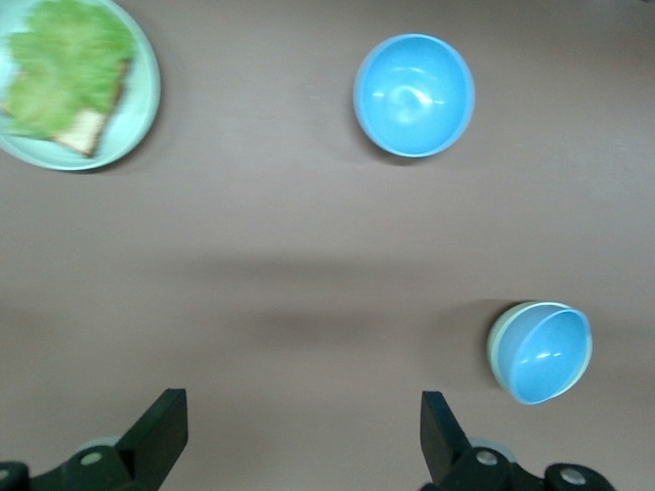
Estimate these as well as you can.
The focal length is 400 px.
Question: The blue bowl near (415, 89) doesn't move. Which way, right or left, does the green plate near (130, 122) need to travel in the image to reach it?
Answer: Right

Question: Suppose the fingers open to 73 millimetres. Is the blue bowl near (415, 89) too wide to slip between them? (Y/N)
Answer: Y

